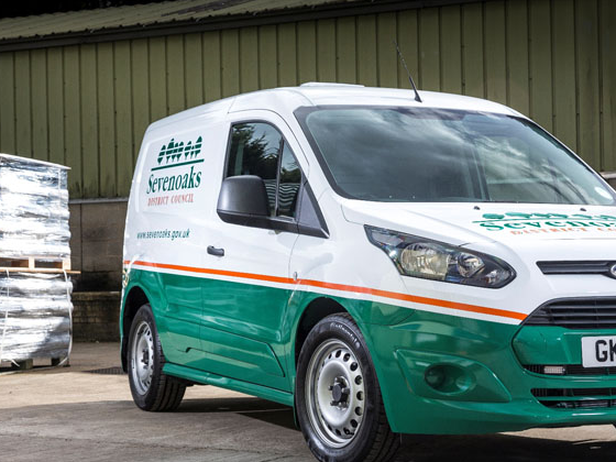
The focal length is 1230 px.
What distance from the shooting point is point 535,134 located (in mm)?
7593

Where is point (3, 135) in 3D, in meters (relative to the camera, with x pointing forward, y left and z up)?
(20.25, 4.98, 1.56)

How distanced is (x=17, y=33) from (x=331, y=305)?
620 inches

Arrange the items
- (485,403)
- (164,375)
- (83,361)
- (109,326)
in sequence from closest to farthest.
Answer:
(485,403)
(164,375)
(83,361)
(109,326)

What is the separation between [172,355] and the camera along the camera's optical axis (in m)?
8.46

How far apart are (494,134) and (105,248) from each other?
40.6 ft

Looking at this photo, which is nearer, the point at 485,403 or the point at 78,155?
the point at 485,403

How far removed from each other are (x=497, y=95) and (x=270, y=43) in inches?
147

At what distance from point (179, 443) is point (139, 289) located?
1993 millimetres

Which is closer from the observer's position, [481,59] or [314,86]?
[314,86]

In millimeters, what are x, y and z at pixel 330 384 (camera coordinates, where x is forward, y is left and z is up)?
(6350, -117, -795)

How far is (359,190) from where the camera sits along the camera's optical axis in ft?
21.3

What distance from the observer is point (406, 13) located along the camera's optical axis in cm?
1761

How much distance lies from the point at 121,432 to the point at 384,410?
103 inches

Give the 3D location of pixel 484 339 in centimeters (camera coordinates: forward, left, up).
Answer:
(560, -81, -50)

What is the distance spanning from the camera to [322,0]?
18602 mm

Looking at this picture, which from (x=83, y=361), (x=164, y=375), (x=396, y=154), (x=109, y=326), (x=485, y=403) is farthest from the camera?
(x=109, y=326)

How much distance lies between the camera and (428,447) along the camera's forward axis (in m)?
6.99

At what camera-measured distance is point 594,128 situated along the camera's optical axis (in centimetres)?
1618

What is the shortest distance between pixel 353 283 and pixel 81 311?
12803 millimetres

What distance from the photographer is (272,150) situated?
725cm

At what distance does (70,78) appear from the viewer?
64.9 feet

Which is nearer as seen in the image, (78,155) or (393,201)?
(393,201)
